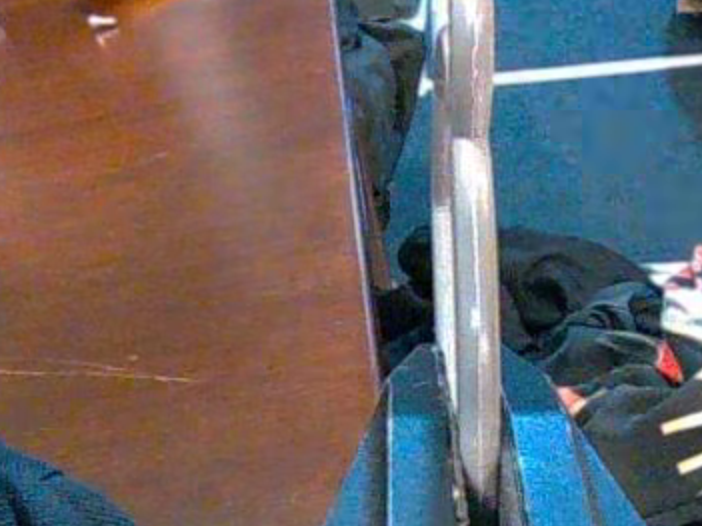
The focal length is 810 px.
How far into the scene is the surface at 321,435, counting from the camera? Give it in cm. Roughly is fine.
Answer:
21 cm
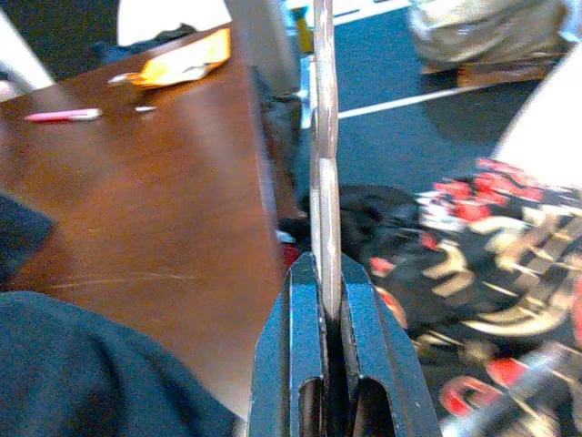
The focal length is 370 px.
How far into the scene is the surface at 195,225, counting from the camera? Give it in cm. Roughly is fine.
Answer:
26 cm
